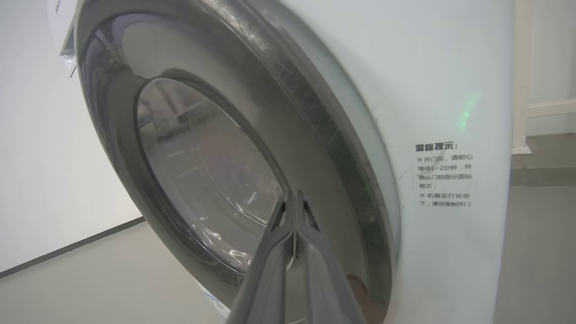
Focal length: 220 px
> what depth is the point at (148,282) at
32.9 inches
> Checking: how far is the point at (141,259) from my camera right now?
37.1 inches
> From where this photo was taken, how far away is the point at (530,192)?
26.5 inches
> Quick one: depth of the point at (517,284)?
18.9 inches
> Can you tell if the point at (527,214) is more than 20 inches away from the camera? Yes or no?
Yes
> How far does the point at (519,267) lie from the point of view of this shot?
19.9 inches
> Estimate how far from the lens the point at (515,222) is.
23.9 inches
